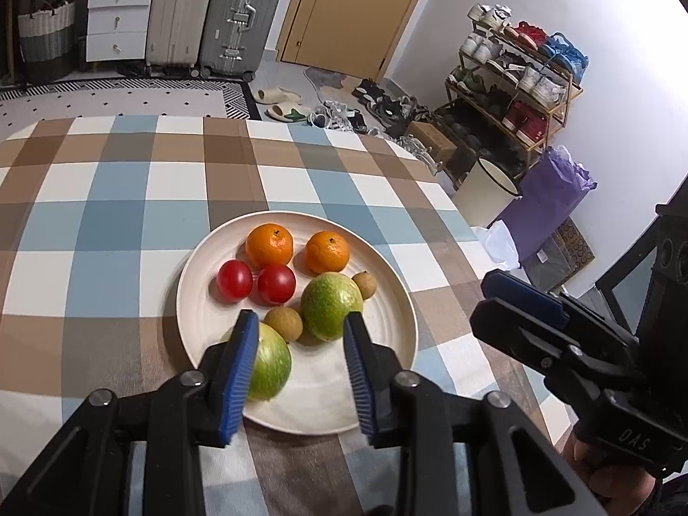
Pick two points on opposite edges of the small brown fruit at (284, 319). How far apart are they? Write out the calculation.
Physical size ≈ 2.8 cm
Endpoints: (271, 309), (301, 334)
Apparent size = sqrt((301 - 271)^2 + (334 - 309)^2) = 39 px
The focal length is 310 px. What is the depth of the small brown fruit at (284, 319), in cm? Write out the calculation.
Distance from the camera = focal length * physical size / apparent size = 310 * 2.8 / 39 = 22.3 cm
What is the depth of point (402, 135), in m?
1.530
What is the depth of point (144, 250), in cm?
24.9
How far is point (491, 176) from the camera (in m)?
1.065
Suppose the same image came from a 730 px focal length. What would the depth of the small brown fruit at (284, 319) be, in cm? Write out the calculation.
Distance from the camera = focal length * physical size / apparent size = 730 * 2.8 / 39 = 52.4 cm
